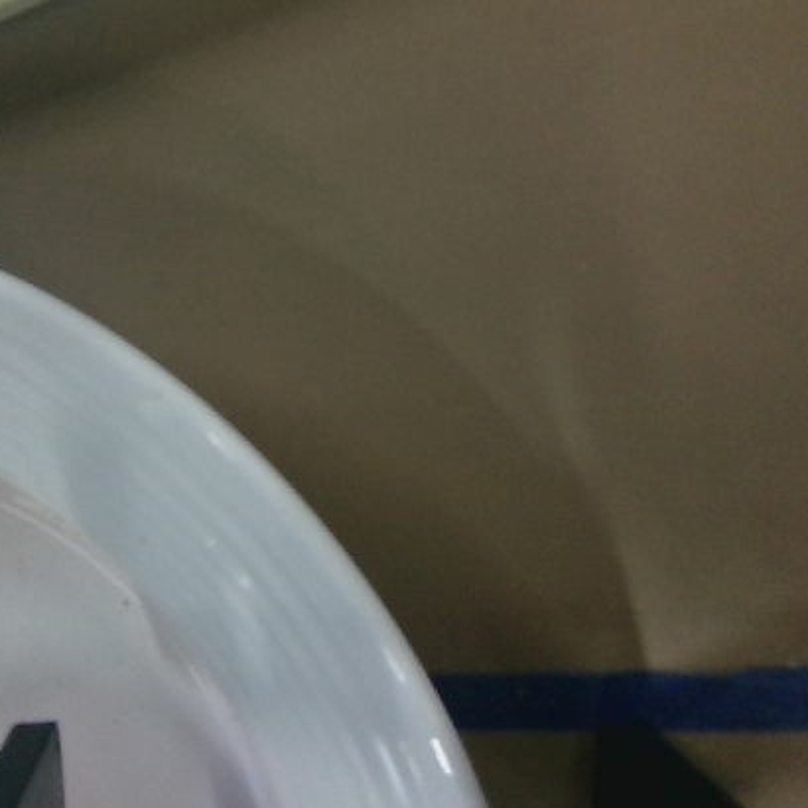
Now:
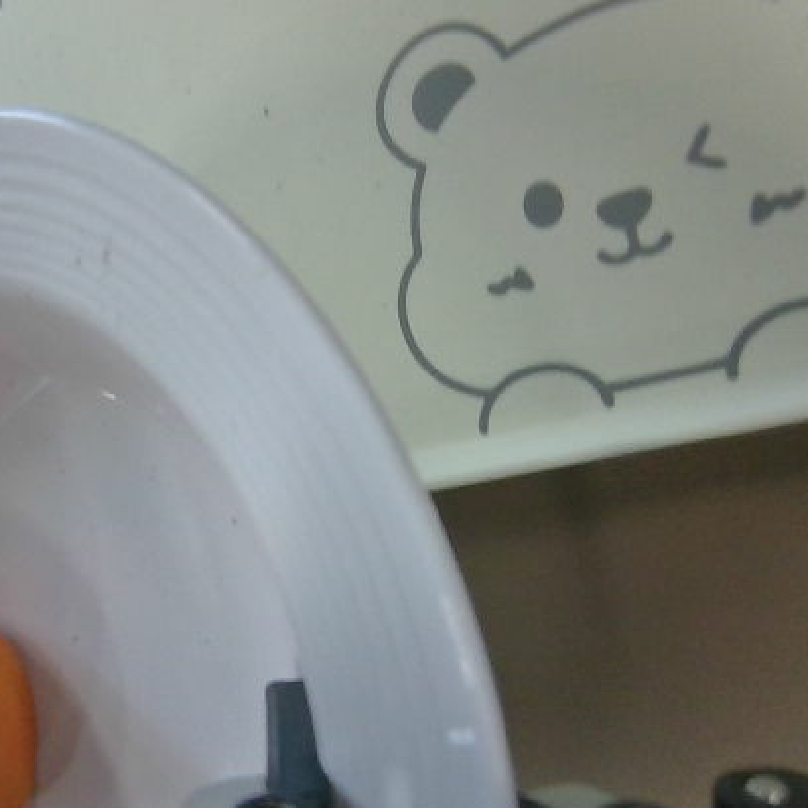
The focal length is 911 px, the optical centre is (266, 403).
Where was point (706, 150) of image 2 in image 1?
out of view
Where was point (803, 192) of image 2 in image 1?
out of view
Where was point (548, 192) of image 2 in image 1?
out of view
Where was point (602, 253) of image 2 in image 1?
out of view
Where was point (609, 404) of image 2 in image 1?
out of view
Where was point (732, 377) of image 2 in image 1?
out of view
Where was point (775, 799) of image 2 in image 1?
on the gripper
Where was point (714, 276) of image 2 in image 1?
out of view
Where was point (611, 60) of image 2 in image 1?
out of view
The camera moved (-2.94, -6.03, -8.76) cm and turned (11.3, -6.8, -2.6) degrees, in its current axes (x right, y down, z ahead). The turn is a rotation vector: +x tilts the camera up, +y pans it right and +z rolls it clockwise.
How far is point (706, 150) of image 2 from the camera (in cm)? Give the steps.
In image 1: out of view, so can't triangulate
Estimated depth ~ 19.7 cm
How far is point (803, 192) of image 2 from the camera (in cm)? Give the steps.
In image 1: out of view, so can't triangulate
Estimated depth ~ 18.9 cm
